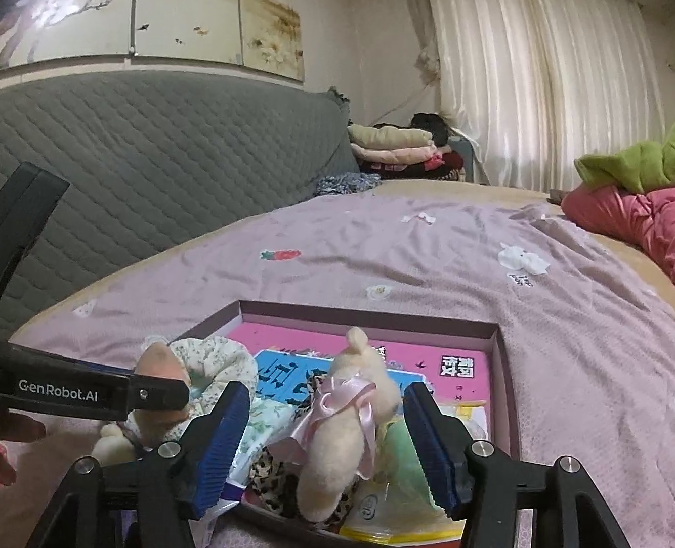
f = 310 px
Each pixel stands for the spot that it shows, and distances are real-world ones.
Query: distance the spot at (354, 162) and the spot at (288, 61)
Result: Around 76.5 centimetres.
Query: How far do you reckon the spot at (335, 297) is from the spot at (223, 111)?
Result: That's roughly 86.8 centimetres.
Query: So how far away from us is the spot at (223, 111) in this picture?
Result: It's roughly 91.8 centimetres from the lens.
Query: How far from the camera would you say the spot at (288, 61) is?
Result: It's 154.1 centimetres away.
Query: I want to know how far the spot at (335, 297) is from the camera.
Result: I'd say 41.5 centimetres.
Query: Compare the depth of the spot at (354, 162) and the spot at (143, 117). Which is farther?
Result: That's the spot at (354, 162).
Query: For this image, is the camera closer to the spot at (542, 215) or not, when compared with the spot at (515, 89)? Return a boolean.
Result: True
